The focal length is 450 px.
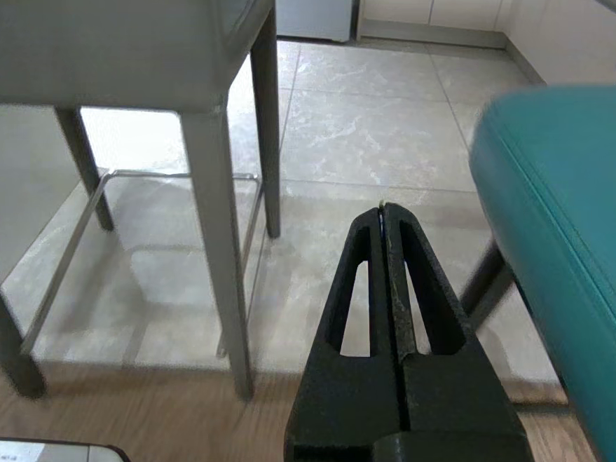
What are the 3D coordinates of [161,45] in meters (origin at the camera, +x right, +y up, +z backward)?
(-0.121, 0.154, -0.386)

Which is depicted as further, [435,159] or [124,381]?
[435,159]

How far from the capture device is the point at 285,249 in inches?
41.60

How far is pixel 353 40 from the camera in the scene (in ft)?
6.87

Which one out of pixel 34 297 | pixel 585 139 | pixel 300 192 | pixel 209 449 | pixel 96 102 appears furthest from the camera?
pixel 300 192

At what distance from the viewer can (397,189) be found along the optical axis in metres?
1.25

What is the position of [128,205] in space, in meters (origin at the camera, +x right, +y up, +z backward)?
(-0.439, 0.064, -1.153)

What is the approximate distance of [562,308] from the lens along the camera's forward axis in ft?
0.69

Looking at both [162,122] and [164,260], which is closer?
[164,260]

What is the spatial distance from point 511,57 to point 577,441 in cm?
180.2

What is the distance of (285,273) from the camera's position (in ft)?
3.28

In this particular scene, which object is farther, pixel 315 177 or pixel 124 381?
pixel 315 177

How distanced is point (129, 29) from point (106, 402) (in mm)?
623

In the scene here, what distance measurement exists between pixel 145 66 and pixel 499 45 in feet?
6.99

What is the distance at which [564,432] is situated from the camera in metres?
0.73

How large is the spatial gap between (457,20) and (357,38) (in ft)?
1.55

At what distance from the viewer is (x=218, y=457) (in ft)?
2.32

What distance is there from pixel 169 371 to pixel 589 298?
2.480 feet

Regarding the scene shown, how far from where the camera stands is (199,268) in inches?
39.47

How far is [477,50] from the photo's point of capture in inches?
81.93

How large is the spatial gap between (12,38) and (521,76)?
1.96 metres

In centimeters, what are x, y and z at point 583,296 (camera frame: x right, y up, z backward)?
(12.8, -3.1, -19.7)

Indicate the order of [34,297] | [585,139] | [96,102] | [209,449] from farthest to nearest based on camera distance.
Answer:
[34,297], [209,449], [96,102], [585,139]
